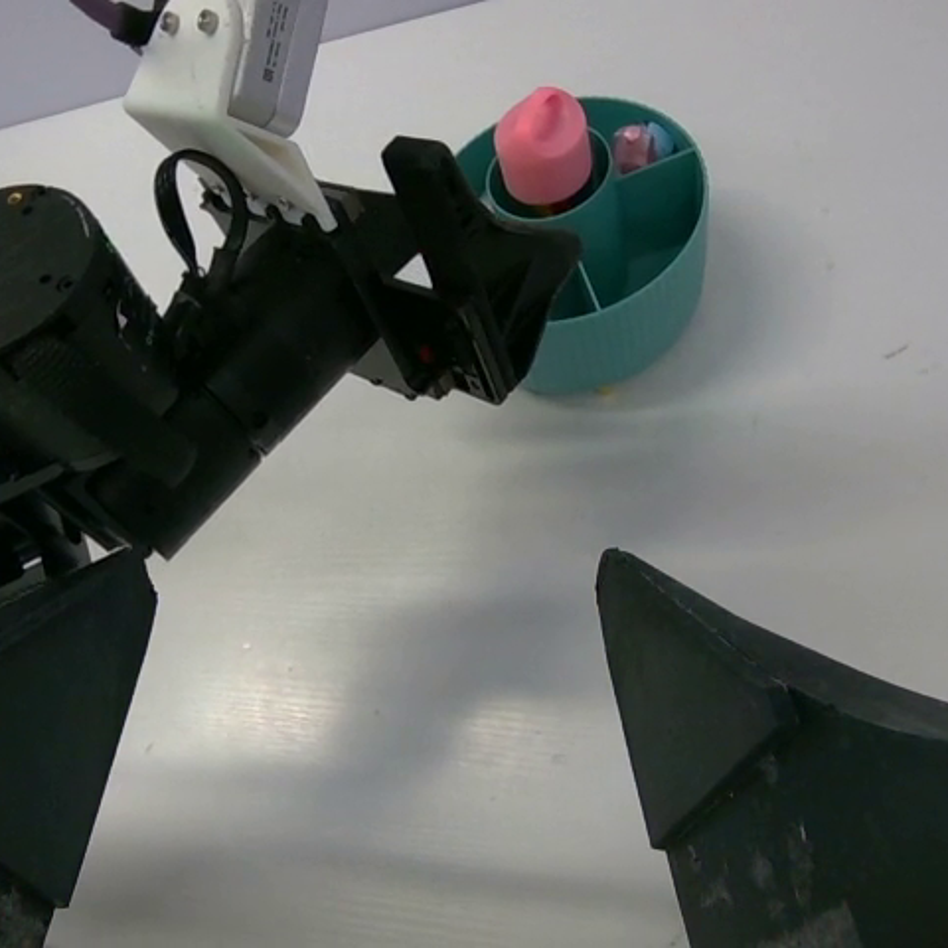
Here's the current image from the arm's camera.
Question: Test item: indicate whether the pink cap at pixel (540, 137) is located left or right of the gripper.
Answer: right

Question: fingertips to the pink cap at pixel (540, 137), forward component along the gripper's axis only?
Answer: ~24.9 centimeters

